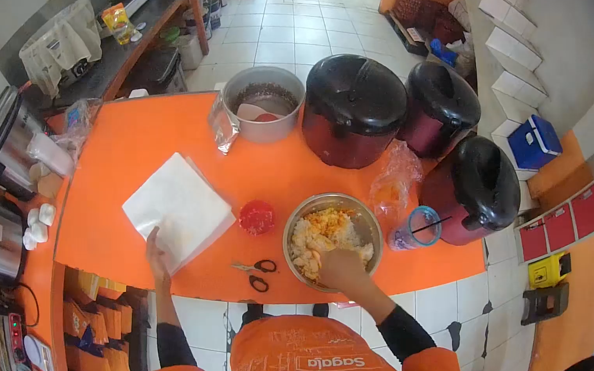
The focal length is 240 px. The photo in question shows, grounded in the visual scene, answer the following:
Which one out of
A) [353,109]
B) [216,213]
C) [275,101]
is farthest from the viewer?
[275,101]

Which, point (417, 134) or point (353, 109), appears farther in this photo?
point (417, 134)

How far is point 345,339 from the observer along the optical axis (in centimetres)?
34.3

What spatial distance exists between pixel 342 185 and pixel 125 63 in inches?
48.27

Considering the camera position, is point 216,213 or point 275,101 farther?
point 275,101

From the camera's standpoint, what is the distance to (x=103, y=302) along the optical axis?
797 millimetres

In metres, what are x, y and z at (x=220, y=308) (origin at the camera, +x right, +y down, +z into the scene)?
(-0.427, 0.720, 1.213)

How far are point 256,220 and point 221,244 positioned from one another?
112mm

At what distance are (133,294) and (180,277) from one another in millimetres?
872

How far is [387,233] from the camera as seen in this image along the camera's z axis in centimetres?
64.6

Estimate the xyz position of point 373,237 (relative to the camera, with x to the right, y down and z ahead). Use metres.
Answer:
(0.192, 0.132, 0.574)

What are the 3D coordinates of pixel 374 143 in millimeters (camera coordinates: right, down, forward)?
(203, -108, 596)

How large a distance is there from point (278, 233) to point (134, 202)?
43.3 centimetres

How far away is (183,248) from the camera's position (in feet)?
1.859

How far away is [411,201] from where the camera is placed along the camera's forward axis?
0.673 meters

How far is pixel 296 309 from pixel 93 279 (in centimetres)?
114.6

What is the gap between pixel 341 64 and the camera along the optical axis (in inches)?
20.75

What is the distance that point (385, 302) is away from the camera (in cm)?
34.4

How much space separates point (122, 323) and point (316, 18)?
3637 millimetres

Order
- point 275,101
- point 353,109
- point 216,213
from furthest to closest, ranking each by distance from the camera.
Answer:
point 275,101
point 216,213
point 353,109

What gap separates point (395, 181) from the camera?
621 millimetres

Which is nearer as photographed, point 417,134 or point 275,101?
point 417,134

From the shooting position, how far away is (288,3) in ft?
9.075
